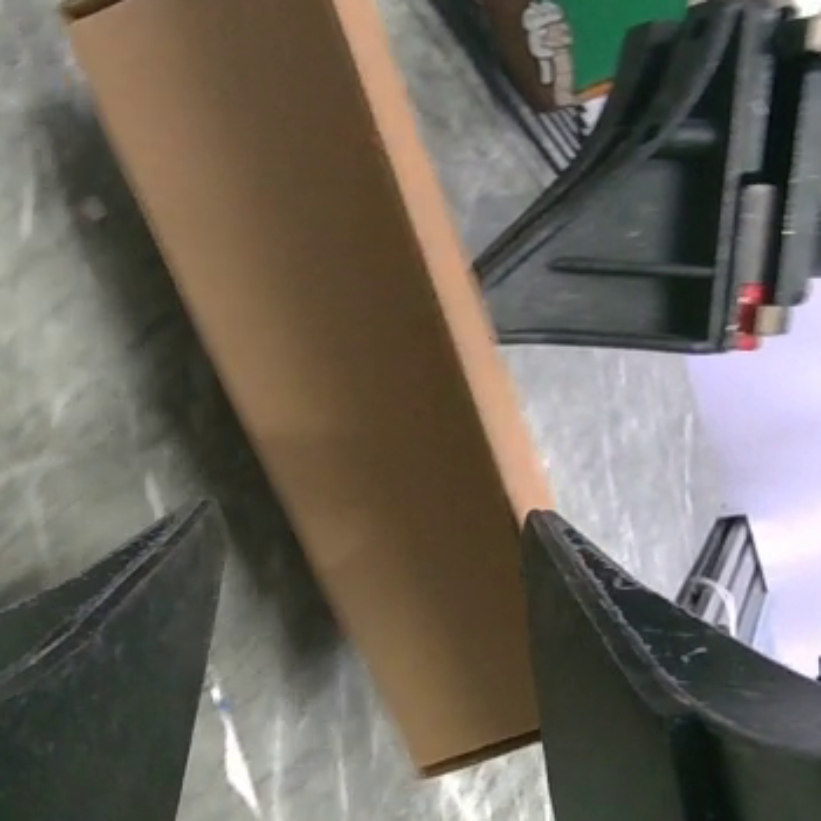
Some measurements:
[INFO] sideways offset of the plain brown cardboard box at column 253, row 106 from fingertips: left by 25 mm
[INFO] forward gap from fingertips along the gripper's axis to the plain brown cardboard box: 84 mm
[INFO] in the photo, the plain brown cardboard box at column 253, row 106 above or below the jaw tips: above
